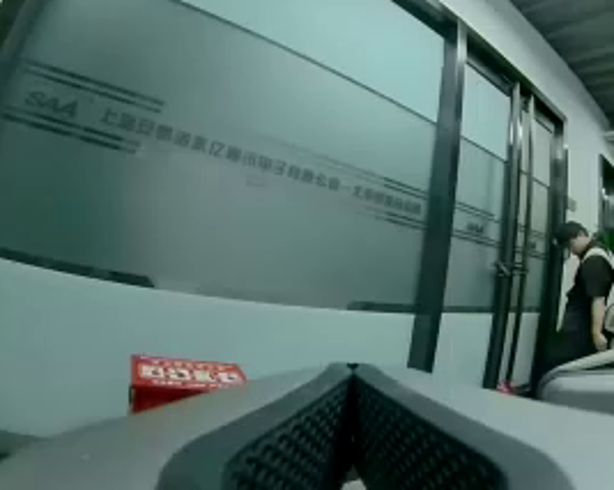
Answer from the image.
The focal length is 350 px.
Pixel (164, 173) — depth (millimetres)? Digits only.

1194

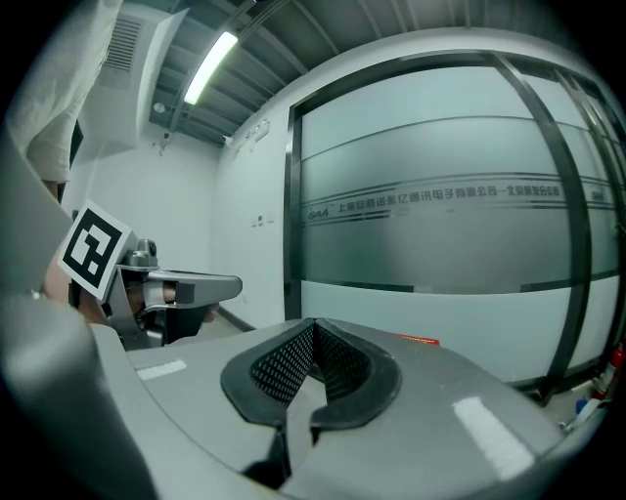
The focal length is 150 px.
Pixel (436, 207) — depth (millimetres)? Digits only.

667

